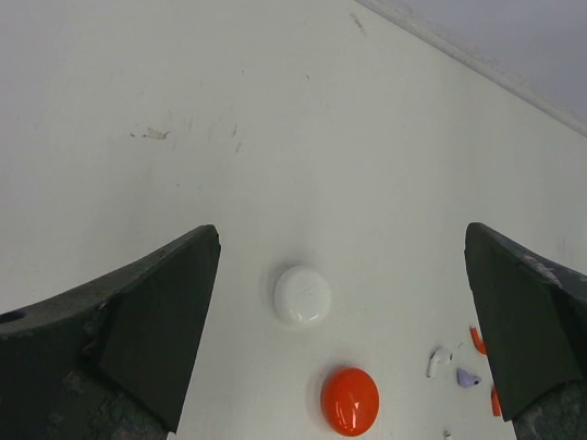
To line up with the white earbud seen at (442, 355), the gripper should sidestep right.
If the red disc seen at (351, 391) were picked up and set down at the white earbud seen at (442, 355), it would have traveled across the image to the right.
